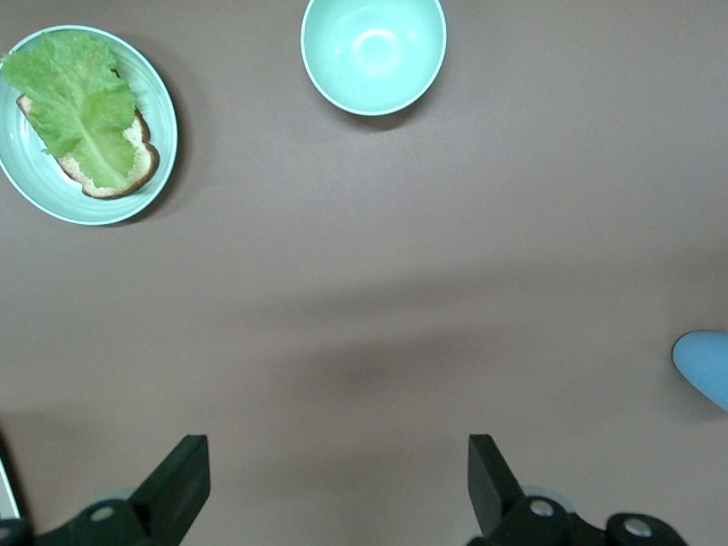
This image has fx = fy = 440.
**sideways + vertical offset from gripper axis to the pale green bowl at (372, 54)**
right: 15 millimeters; up: 264 millimeters

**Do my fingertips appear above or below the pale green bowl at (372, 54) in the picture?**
below

